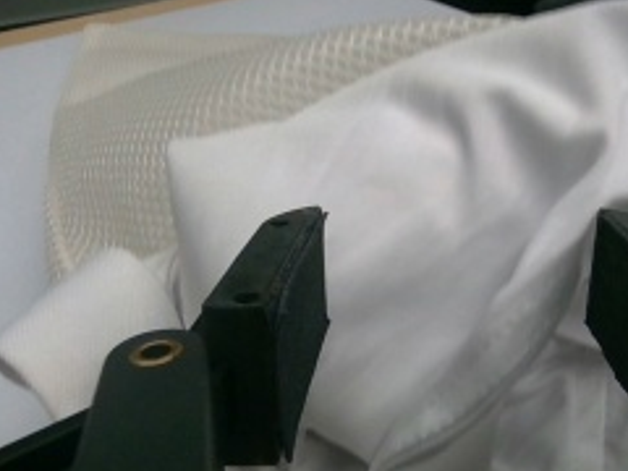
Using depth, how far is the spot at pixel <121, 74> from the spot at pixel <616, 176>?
The vector from the spot at pixel <121, 74> to the spot at pixel <616, 176> has a length of 31.9 cm.
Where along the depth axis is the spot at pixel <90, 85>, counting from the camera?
The z-distance from the camera to the spot at pixel <90, 85> is 35.2 cm.
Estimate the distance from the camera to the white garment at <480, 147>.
The camera sees the white garment at <480, 147> at a depth of 11.8 cm.
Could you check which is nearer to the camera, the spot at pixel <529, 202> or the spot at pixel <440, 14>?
Of the spot at pixel <529, 202> and the spot at pixel <440, 14>, the shallower in depth is the spot at pixel <529, 202>.
